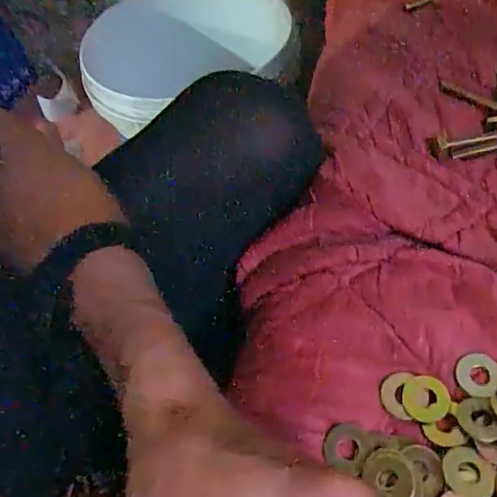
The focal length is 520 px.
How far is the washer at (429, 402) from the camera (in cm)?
27.5
